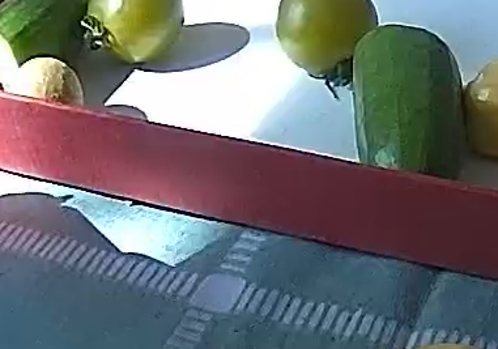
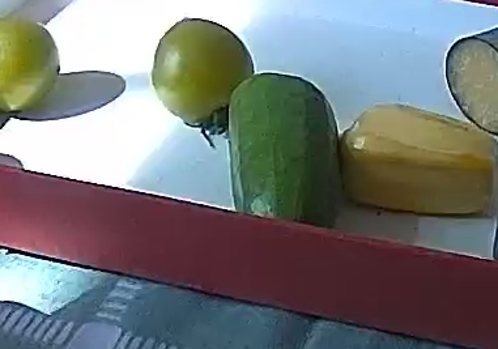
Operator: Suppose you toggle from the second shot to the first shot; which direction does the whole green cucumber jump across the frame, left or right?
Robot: Right.
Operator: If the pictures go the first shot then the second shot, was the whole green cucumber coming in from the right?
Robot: Yes.
